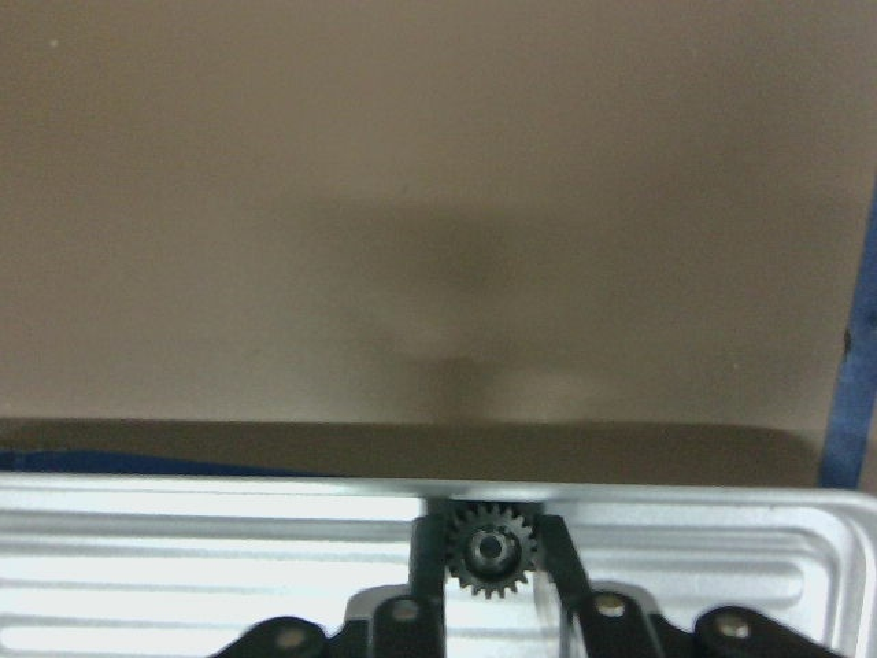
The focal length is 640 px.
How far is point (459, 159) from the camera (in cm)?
14.8
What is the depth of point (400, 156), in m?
0.15
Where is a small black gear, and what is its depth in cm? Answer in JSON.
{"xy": [491, 547], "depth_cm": 14.8}
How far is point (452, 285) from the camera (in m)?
0.15
